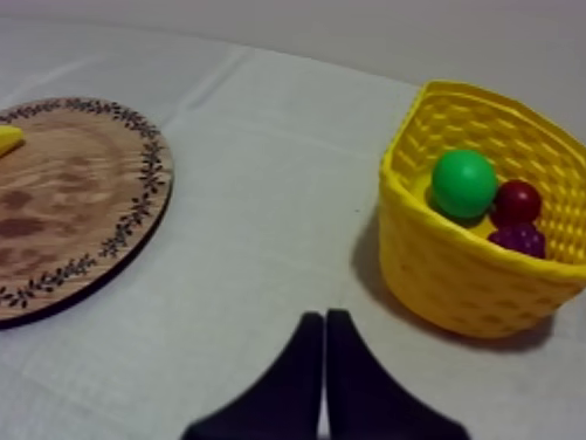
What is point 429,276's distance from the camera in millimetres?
287

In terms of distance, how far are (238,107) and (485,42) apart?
0.351 m

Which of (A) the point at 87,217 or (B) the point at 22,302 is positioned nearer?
(B) the point at 22,302

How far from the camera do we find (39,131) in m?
0.444

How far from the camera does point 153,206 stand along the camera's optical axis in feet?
1.213

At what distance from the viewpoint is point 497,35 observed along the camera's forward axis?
1.788ft

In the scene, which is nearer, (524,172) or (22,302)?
(22,302)

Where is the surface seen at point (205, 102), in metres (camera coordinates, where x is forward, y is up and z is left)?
(0.515, 0.137, 0.104)

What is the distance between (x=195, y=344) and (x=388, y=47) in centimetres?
48.8

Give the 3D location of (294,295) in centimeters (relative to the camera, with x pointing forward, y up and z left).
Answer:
(33.7, -5.6, -0.1)

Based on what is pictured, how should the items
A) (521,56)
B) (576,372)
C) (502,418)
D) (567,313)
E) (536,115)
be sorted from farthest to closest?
(521,56) → (536,115) → (567,313) → (576,372) → (502,418)

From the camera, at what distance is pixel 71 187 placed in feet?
1.274

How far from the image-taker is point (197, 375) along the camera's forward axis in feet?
0.921

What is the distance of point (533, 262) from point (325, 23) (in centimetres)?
48.5

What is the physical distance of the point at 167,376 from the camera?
0.277 metres

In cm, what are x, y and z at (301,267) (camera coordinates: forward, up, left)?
(35.6, -3.7, -0.6)

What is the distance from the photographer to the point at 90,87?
0.520m

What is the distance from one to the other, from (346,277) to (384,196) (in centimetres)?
9.4

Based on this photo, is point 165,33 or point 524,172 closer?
point 524,172

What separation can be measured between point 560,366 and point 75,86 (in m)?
0.613

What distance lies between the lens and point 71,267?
0.318m

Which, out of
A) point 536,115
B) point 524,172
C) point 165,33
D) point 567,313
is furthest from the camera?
point 165,33

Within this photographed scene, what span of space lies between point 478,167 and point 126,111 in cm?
36.9
